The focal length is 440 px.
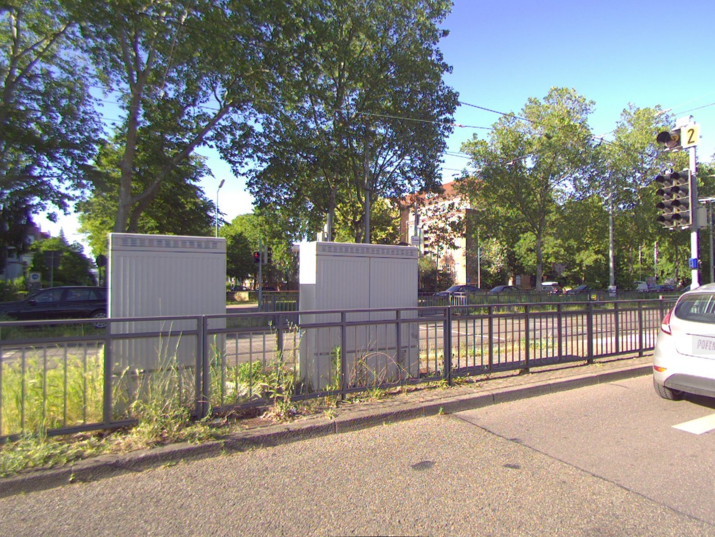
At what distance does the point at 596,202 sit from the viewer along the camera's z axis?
43211 millimetres

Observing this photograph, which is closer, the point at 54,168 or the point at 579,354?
the point at 579,354

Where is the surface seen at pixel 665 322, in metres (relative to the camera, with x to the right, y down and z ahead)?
(3.52, 0.60, 4.83)

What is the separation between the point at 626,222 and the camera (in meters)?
39.4

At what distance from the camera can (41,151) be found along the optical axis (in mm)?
22504

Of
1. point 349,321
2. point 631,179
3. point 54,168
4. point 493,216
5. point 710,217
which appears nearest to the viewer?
point 349,321

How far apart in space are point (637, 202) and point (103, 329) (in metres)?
47.3

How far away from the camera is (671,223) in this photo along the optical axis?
8947mm

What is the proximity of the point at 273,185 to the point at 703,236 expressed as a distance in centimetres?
4944

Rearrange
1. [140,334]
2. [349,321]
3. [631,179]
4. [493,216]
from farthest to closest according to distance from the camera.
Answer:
1. [631,179]
2. [493,216]
3. [349,321]
4. [140,334]

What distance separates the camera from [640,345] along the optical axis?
24.1ft

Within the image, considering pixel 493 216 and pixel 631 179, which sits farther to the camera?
pixel 631 179

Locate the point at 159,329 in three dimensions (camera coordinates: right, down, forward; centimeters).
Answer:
(-184, 54, 421)

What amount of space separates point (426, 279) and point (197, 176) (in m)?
25.3

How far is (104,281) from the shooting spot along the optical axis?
4007 millimetres

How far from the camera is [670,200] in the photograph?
8642 mm

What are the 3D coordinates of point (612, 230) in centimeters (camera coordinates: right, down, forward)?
(2406, -344, 4014)

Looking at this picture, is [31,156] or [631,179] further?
[631,179]

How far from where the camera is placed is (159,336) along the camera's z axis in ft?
13.7

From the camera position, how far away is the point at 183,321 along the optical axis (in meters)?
4.29

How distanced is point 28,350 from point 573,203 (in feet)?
145

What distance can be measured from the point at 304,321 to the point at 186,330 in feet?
3.94

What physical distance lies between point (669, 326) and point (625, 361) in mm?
1974
